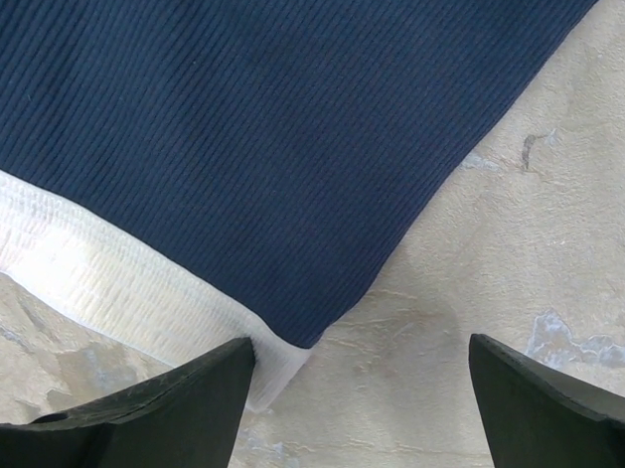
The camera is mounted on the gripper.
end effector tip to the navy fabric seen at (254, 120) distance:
0.078 metres
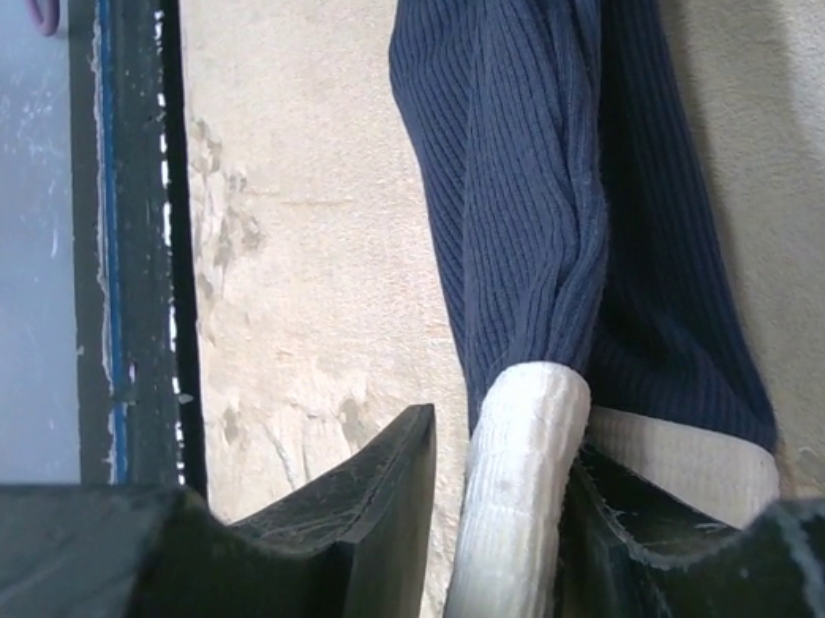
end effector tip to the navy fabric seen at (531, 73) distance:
0.072 metres
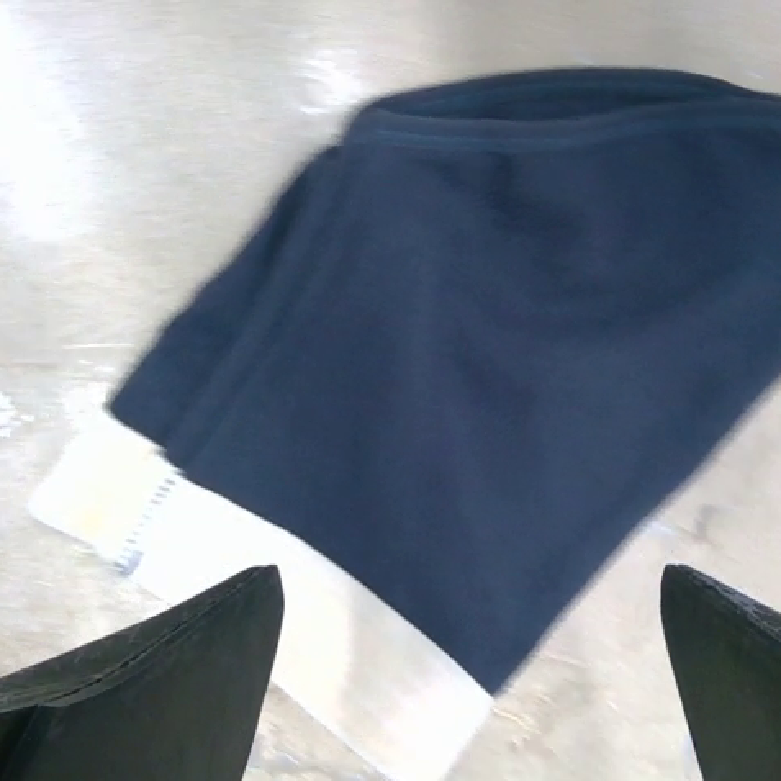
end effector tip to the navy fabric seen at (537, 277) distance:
0.100 metres
